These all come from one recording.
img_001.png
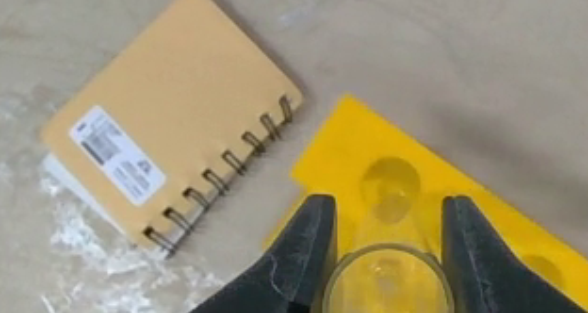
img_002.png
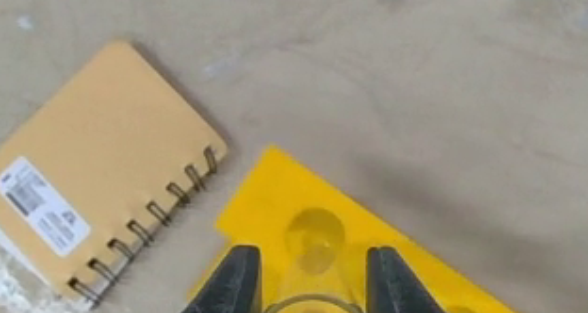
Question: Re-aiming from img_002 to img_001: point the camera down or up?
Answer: Down

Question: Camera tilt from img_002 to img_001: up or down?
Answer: Down

